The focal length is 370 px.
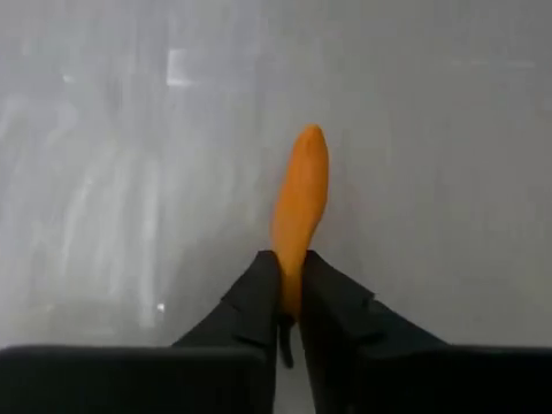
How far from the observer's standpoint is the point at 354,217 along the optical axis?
120 millimetres

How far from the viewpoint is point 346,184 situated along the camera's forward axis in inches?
4.80

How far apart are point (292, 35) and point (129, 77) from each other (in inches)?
2.24

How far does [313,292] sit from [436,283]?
0.181 feet

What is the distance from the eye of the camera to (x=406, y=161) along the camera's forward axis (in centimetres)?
12.6

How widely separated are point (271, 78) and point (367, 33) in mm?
39

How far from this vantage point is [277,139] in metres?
0.121

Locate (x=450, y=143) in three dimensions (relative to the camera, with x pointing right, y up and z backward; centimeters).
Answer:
(5.9, 2.2, -13.0)

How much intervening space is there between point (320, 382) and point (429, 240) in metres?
0.061

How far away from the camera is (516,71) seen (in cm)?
13.9

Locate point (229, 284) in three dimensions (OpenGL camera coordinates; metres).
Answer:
(-0.014, -0.023, -0.110)

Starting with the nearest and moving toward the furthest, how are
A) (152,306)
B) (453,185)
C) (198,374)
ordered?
(198,374), (152,306), (453,185)

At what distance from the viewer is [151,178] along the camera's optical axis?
4.44 inches

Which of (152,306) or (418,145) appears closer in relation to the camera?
(152,306)

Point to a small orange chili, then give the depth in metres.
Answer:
(300, 189), 0.107 metres

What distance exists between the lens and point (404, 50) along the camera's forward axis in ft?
0.441

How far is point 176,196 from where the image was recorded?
113mm

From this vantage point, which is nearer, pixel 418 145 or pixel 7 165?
pixel 7 165
